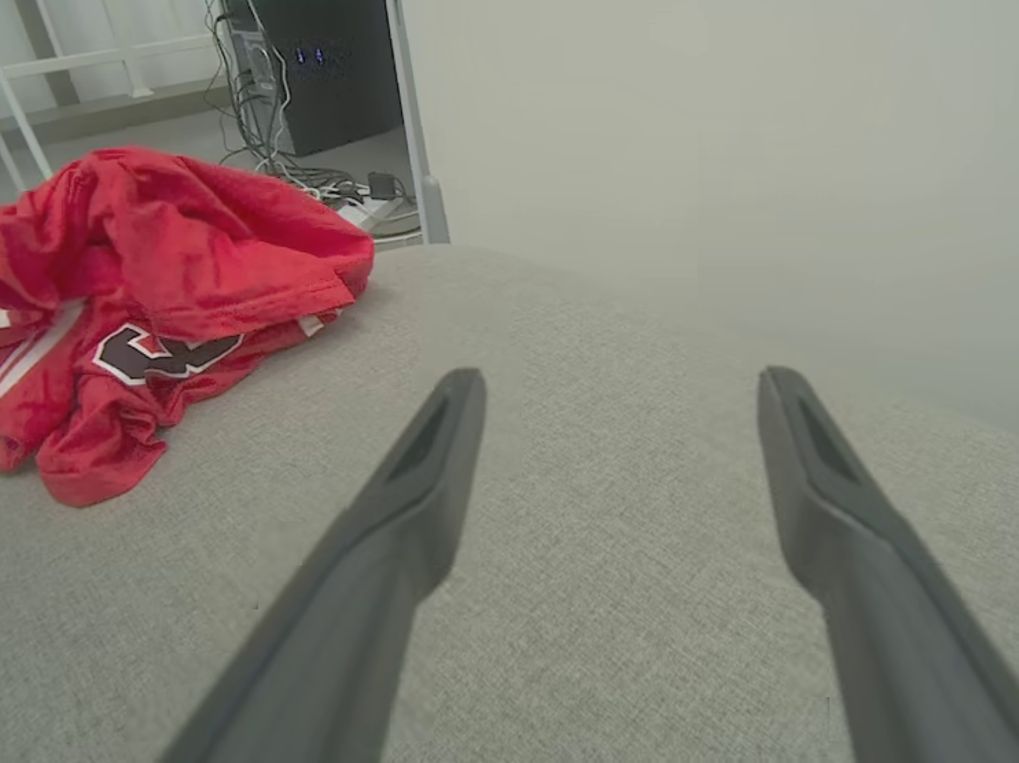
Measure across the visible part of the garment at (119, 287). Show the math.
Real size ≈ 13.8 cm
Opposite edges: (36, 188), (209, 395)
Size in the image = √((209 - 36)² + (395 - 188)²) = 270 px
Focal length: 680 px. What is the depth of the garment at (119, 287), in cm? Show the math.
Distance from the camera = focal length · real size / size in the image = 680 · 13.8 / 270 = 34.8 cm
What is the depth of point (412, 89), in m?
1.052
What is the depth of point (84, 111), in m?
2.402
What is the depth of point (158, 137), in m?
2.337
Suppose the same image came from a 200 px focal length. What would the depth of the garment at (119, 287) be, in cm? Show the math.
Distance from the camera = focal length · real size / size in the image = 200 · 13.8 / 270 = 10.2 cm
